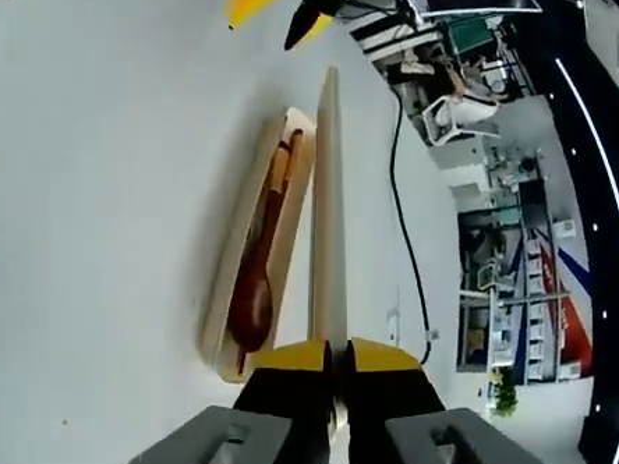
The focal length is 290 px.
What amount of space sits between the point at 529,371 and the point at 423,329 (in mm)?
4914

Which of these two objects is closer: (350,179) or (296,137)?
(296,137)

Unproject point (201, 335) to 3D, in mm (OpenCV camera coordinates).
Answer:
(-77, 73, 190)

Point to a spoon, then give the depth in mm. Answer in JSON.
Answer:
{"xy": [257, 287], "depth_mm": 211}

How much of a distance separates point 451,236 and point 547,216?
14.562ft

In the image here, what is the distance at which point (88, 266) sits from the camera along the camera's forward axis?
0.133 meters

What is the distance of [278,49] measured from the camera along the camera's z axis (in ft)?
0.929

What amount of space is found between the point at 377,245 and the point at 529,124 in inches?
210.03

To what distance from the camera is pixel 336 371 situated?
10.8cm

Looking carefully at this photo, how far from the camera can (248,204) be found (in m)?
0.218

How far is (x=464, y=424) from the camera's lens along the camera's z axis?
0.051m

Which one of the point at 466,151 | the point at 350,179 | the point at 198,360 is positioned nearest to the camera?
the point at 198,360

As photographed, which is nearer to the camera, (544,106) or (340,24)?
(340,24)

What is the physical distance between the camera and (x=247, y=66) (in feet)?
0.807

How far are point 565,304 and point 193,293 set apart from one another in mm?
5502

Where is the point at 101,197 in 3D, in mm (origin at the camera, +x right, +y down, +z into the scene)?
(-125, -18, 143)

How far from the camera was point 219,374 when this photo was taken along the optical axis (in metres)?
0.183

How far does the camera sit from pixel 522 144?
12.918 ft
